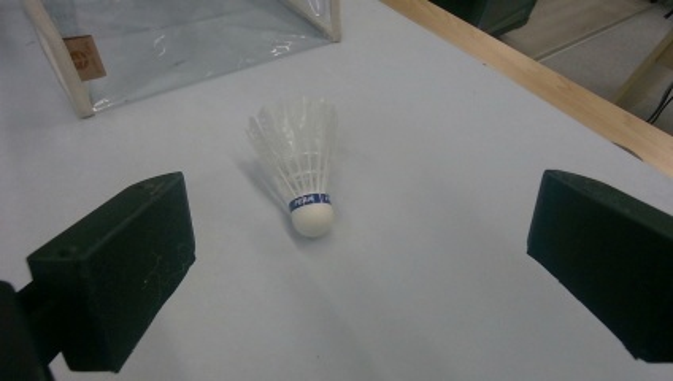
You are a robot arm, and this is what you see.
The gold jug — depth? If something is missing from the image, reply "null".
null

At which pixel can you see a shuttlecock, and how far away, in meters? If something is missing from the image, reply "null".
(300, 169), 0.207 m

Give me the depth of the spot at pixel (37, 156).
0.239 m

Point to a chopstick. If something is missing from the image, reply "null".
null

